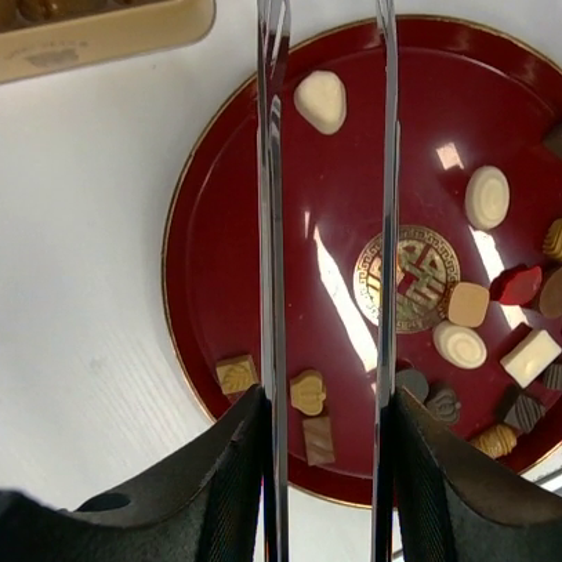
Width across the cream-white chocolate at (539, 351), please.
Close to 2.4 cm.
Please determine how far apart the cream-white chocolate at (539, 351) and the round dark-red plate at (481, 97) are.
Around 16.5 cm.
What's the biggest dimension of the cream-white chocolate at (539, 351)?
My estimate is 3.7 cm.
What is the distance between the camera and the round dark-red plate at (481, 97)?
About 33.3 cm.
